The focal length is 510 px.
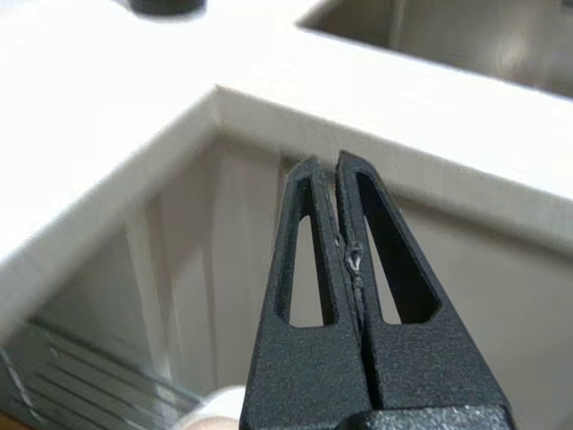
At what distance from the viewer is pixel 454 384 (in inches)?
2.95

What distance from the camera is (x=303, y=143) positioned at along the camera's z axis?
0.36 m

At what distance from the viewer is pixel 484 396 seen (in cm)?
7.3

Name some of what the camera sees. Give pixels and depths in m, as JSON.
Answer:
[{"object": "bowl", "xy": [207, 421], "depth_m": 0.453}]

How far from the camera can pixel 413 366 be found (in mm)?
78

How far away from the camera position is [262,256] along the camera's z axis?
48.7 centimetres

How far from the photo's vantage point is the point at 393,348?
0.267 feet

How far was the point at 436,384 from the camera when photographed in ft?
0.25
